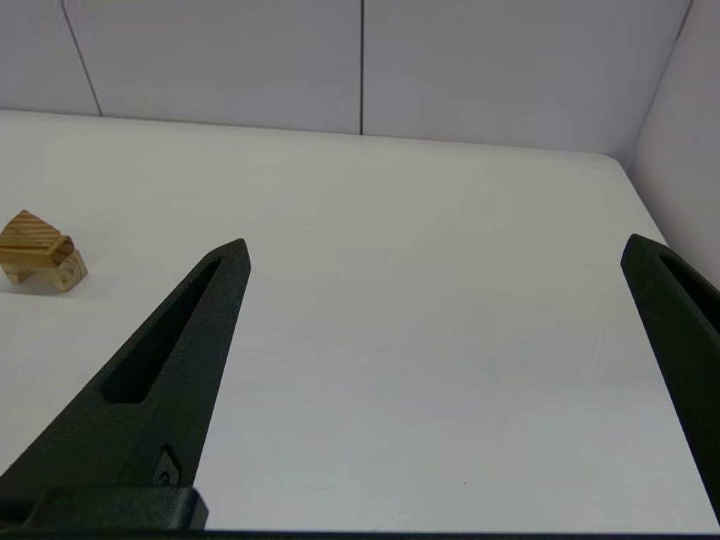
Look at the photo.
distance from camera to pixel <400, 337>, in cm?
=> 39.1
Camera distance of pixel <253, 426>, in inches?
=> 13.1
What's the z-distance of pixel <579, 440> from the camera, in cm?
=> 31.6
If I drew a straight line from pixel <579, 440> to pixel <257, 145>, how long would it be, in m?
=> 0.526
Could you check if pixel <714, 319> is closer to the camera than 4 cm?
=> No
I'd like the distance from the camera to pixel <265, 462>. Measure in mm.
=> 312
